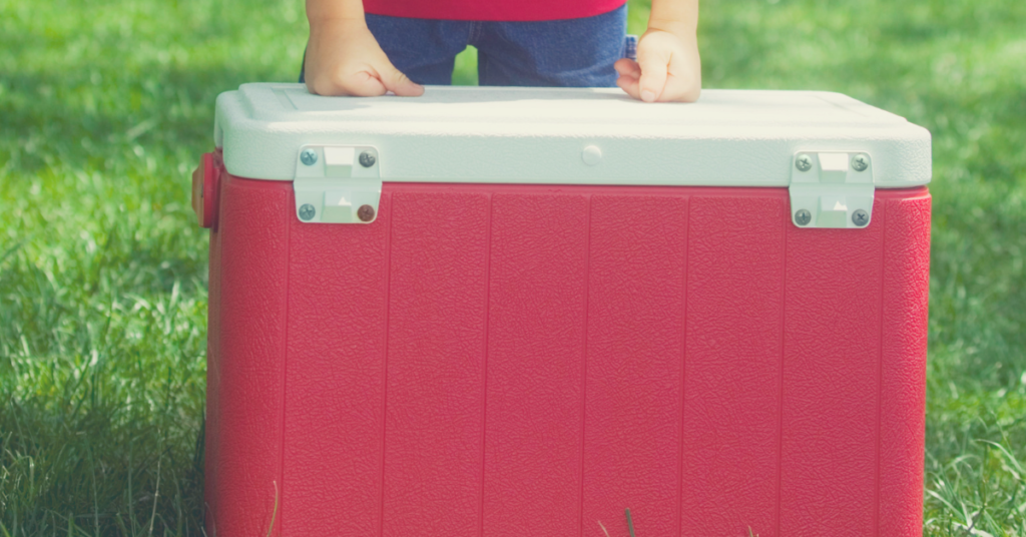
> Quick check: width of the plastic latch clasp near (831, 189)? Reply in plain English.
To grasp the plastic latch clasp near (831, 189), the gripper must open about 6 cm.
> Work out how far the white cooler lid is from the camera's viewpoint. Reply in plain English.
The white cooler lid appears at a camera distance of 138 cm.
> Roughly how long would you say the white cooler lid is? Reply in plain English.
In the real world, the longest dimension of the white cooler lid is about 54 cm.
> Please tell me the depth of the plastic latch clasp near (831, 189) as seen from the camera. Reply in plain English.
The plastic latch clasp near (831, 189) is at a depth of 139 cm.
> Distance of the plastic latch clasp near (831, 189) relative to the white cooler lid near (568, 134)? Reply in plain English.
The real-world distance between the white cooler lid near (568, 134) and the plastic latch clasp near (831, 189) is approximately 21 cm.
